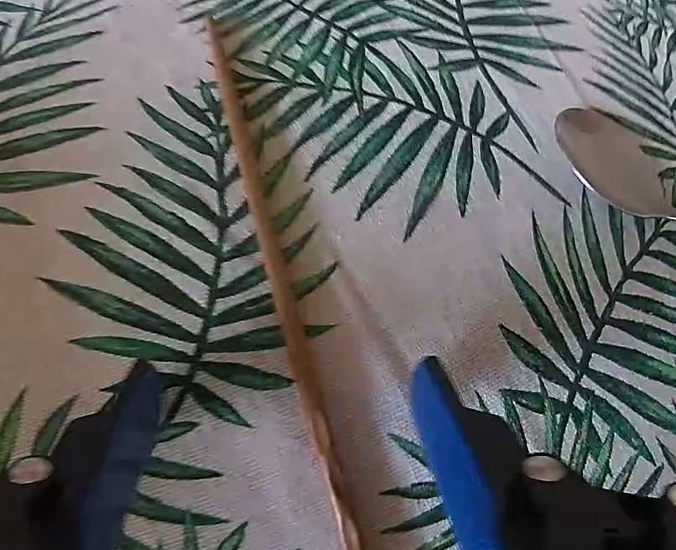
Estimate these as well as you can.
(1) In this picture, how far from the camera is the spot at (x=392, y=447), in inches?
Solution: 5 in
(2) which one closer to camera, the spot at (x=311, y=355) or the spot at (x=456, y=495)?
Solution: the spot at (x=456, y=495)
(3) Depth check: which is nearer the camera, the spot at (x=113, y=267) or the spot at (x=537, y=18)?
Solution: the spot at (x=113, y=267)
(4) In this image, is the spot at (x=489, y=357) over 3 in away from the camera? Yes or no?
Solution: yes
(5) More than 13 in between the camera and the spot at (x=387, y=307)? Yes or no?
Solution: no
